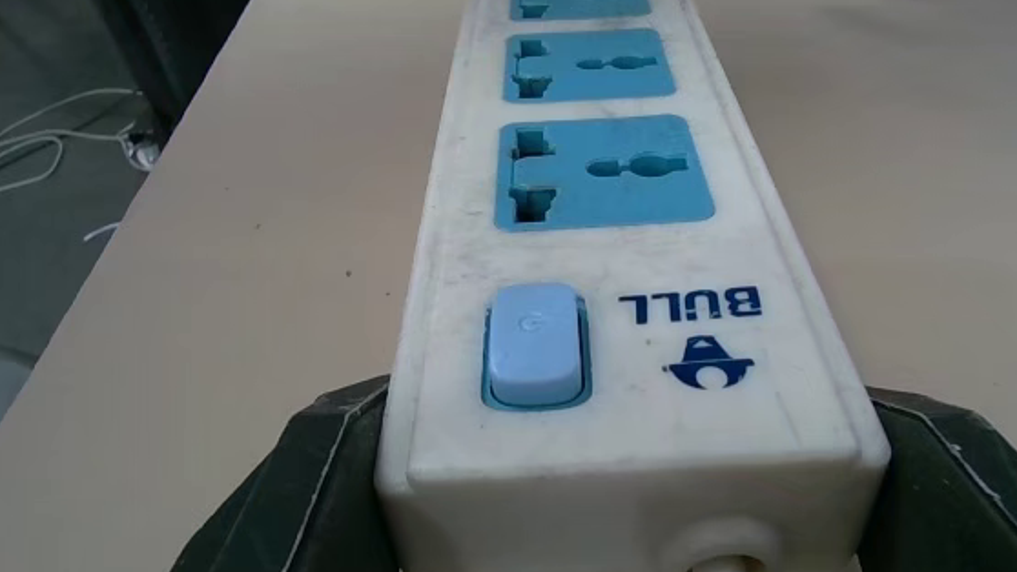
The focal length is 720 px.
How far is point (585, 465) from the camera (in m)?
0.075
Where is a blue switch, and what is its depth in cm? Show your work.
Pixel: (536, 345)
Opposite edges: (485, 347), (585, 347)
Size in pixels = 585 - 485 = 100 px
True size ≈ 1.2 cm
Depth = focal length * true size / size in pixels = 720 * 1.2 / 100 = 8.6 cm
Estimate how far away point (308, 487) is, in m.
0.068
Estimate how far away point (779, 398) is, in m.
0.079
